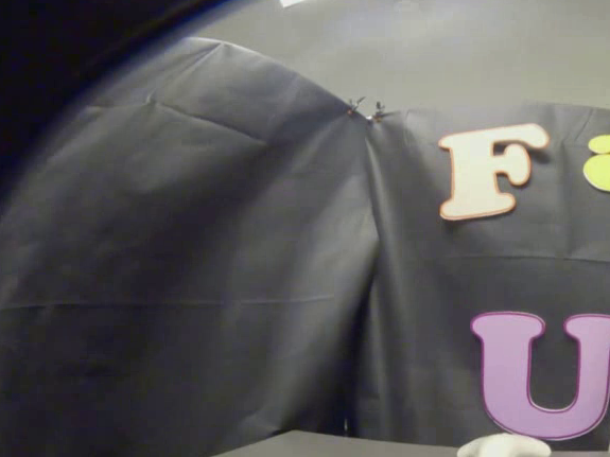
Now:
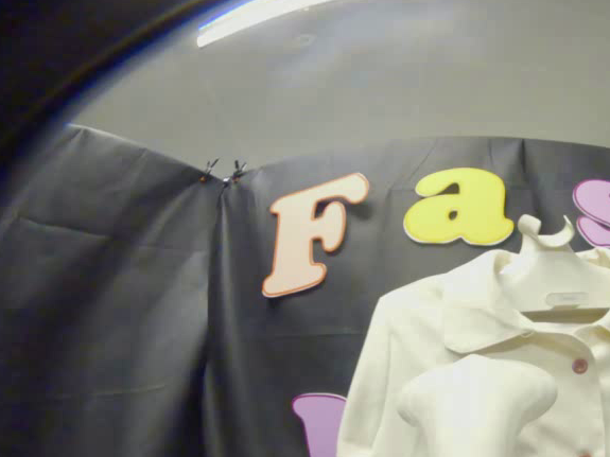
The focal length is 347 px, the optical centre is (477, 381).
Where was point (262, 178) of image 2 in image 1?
[415, 119]
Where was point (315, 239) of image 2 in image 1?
[499, 173]
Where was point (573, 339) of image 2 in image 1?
out of view
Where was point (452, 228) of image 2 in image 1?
out of view
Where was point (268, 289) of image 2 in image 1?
[448, 213]
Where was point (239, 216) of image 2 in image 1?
[392, 150]
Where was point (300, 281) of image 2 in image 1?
[487, 207]
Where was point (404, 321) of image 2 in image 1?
out of view
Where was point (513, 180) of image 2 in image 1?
out of view
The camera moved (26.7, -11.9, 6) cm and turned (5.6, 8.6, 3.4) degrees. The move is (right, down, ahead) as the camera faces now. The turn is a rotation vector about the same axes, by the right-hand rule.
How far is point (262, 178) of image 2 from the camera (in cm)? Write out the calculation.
Match in image 1: (415, 119)
Lens distortion: too large to triangulate
Estimated depth ~ 65.1 cm
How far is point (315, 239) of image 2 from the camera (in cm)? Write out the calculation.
Match in image 1: (499, 173)
Lens distortion: too large to triangulate
Estimated depth ~ 64.9 cm
